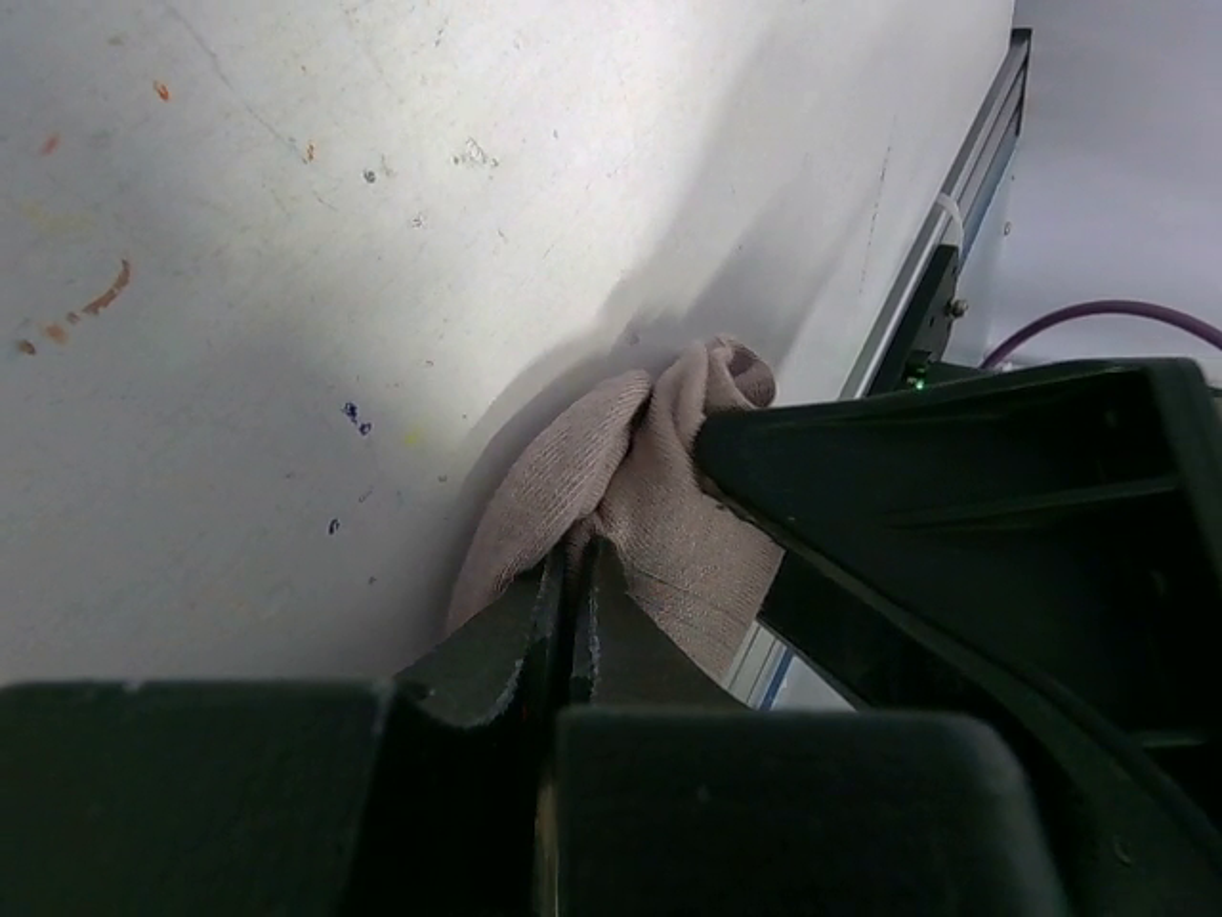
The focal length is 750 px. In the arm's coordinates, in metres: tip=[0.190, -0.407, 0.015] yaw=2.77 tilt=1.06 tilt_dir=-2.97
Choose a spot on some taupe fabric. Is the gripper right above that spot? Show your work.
Taupe fabric: at (608, 472)
Going straight down, the gripper lands at: (578, 552)
Error right in the picture ≈ 0.004 m
Error up in the picture ≈ 0.017 m
Picture right, in the arm's axes = (cos(yaw), sin(yaw)) = (cos(2.77), sin(2.77)) = (-0.932, 0.363)
Picture up, in the arm's axes = (-sin(yaw), cos(yaw)) = (-0.363, -0.932)
Move = error right × picture right + error up × picture up = 0.004 × (-0.932, 0.363) + 0.017 × (-0.363, -0.932) = (-0.010, -0.014) m
Target = tip + move = (0.190, -0.407) + (-0.010, -0.014) = (0.180, -0.421) m
Distance to move = √((-0.010)² + (-0.014)²) = 0.017 m
Lined up (within 0.02 m)? 0.017 < 0.02, so yes
